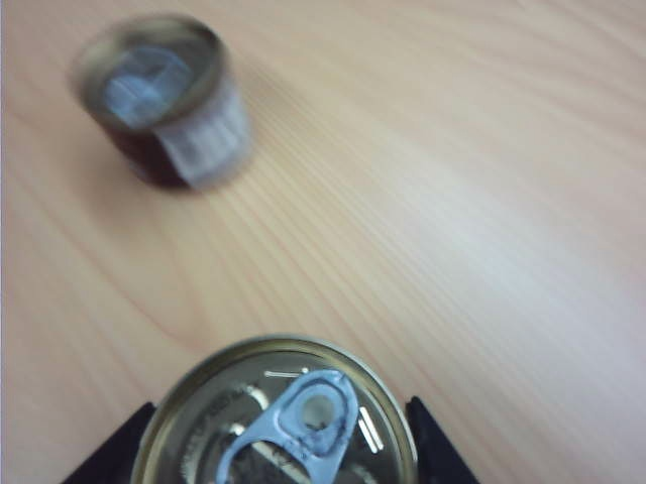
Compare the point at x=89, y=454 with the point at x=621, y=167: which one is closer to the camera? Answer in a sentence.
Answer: It looks like the point at x=89, y=454 is nearer.
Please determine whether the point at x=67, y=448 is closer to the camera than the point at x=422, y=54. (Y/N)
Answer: Y.
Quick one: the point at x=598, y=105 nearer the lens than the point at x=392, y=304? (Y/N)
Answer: N.
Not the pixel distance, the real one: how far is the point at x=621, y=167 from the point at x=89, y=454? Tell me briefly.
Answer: Best guess: 22.0 centimetres.
